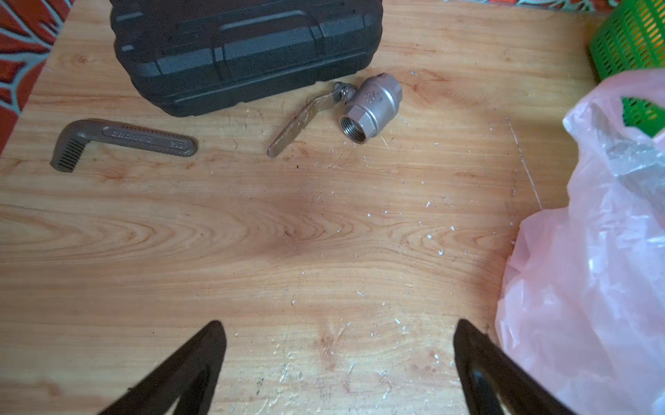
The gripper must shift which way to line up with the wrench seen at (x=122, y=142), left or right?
left
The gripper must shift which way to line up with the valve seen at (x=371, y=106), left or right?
right
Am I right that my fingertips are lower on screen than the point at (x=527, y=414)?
no
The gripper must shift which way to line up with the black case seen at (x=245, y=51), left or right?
left
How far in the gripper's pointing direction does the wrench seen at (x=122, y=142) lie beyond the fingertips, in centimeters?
roughly 17.0 cm
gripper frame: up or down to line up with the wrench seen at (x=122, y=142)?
up
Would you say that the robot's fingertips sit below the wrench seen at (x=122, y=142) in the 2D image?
yes
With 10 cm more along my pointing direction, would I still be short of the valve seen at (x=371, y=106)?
yes
